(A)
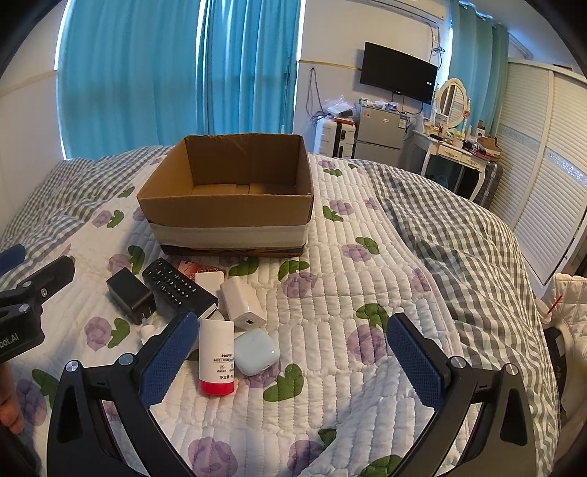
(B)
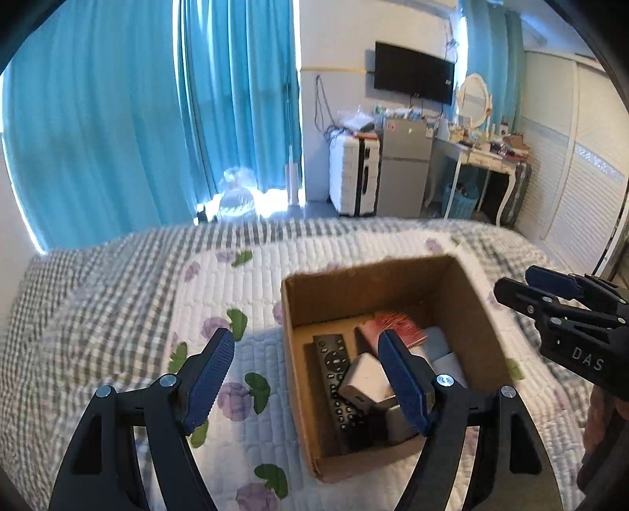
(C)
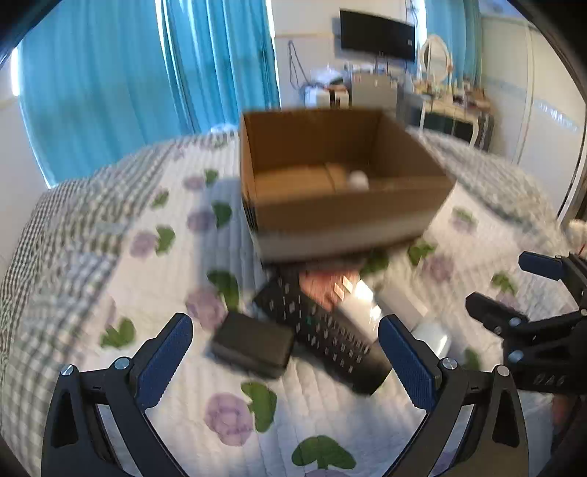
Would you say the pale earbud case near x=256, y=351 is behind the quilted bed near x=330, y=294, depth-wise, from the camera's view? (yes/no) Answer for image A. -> no
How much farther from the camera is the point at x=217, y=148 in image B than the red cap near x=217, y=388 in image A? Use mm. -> 1573 mm
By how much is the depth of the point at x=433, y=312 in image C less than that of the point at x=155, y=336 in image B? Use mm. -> 59 mm
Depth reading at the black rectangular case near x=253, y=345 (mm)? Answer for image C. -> 168 mm
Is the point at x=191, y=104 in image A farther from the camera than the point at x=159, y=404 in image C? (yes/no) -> yes
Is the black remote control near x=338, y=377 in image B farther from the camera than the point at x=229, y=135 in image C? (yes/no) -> no
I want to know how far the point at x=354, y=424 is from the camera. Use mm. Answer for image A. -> 136 mm
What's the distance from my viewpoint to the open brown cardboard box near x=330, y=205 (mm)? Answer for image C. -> 170 mm
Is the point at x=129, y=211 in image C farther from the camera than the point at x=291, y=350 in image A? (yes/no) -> yes
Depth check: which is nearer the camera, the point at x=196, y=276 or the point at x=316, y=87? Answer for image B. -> the point at x=196, y=276
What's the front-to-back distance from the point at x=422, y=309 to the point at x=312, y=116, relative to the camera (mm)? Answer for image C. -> 103 mm
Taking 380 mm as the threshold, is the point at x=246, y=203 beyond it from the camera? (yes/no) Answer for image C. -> no
